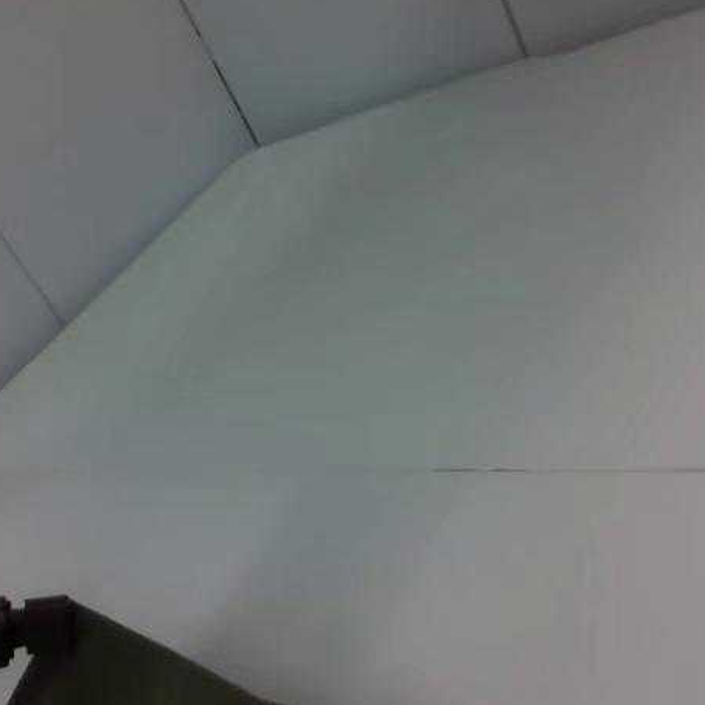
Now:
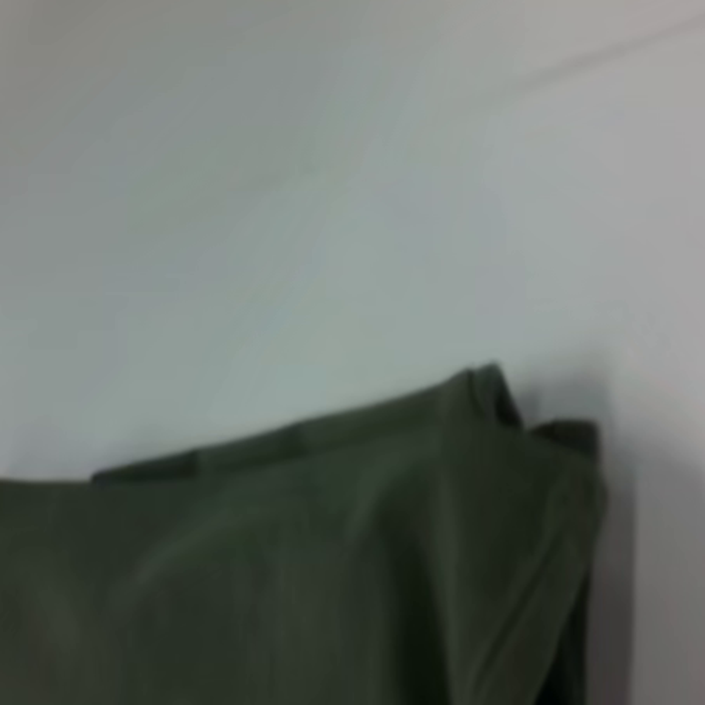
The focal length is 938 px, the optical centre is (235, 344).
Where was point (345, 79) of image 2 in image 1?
[553, 404]
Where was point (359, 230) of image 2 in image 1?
[540, 544]
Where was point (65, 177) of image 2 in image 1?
[268, 404]
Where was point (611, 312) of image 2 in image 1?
out of view
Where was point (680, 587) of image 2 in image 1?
out of view
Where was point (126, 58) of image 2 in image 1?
[349, 319]
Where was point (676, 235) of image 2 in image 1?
out of view
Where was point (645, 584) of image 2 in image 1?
out of view
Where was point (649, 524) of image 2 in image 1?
out of view
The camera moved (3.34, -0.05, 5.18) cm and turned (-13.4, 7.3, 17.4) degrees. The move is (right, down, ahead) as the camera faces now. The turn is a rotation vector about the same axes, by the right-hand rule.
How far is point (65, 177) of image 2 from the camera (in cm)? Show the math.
Same point in image 1: (268, 404)
Lens distortion: small
Corrected for the turn = (268, 404) rotated by (13.4, -7.3, -17.4) degrees = (132, 191)
Disparity in x = 132 - 65 = 67 px
Pixels from centre = 132 - 235 = -103 px
Depth = (focal length * move right - pixels from centre * move ahead) / disparity = (938 * 3.34 - (-103) * 5.18) / 67 = (3132.92 - (-533.54)) / 67 = 3666.46 / 67 = 54.7 cm
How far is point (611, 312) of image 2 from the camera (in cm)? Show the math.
Same point in image 1: out of view, so can't triangulate
Estimated depth: about 27.0 cm
